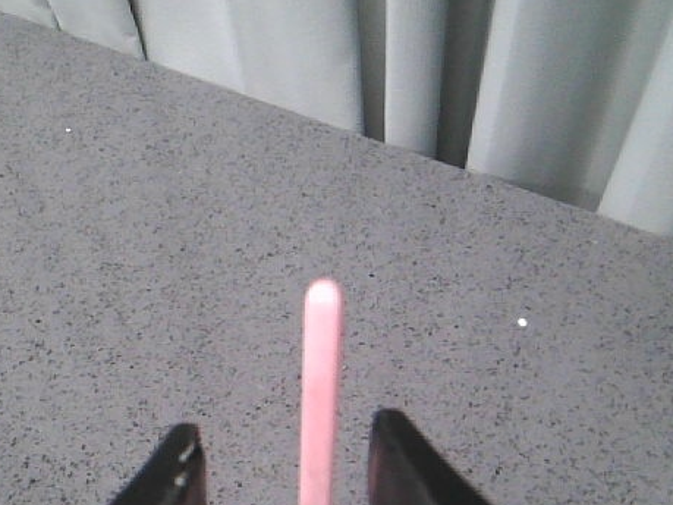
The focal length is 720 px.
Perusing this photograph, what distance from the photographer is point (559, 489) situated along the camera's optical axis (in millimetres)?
323

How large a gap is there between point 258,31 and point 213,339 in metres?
0.224

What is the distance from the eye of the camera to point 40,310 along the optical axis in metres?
0.392

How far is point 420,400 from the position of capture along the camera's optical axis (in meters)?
0.354

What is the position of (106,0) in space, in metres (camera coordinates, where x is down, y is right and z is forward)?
(-0.191, -0.175, 0.547)

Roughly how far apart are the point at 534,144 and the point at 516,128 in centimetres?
1.8

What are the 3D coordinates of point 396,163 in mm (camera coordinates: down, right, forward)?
(-58, 39, 482)

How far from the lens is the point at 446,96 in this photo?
48.8 cm

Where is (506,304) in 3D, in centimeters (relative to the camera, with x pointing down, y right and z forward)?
(2.8, 9.1, 39.7)

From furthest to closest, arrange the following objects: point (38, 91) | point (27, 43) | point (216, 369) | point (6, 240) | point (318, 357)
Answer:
point (27, 43) → point (38, 91) → point (6, 240) → point (216, 369) → point (318, 357)

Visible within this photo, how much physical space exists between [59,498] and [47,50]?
40.2 cm

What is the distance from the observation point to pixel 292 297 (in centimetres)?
40.0

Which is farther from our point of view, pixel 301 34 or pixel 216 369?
pixel 301 34

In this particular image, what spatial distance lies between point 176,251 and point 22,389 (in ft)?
0.386

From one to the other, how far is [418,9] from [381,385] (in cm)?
22.2

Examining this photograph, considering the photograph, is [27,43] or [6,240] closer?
[6,240]

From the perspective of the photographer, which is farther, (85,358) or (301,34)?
(301,34)

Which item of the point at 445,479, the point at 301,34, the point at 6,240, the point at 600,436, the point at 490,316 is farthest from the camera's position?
the point at 301,34

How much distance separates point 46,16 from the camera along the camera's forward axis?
605 mm

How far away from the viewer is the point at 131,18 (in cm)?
55.9

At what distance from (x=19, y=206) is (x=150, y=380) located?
6.76 inches

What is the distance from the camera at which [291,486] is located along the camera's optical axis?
321mm

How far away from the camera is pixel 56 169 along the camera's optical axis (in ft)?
1.568
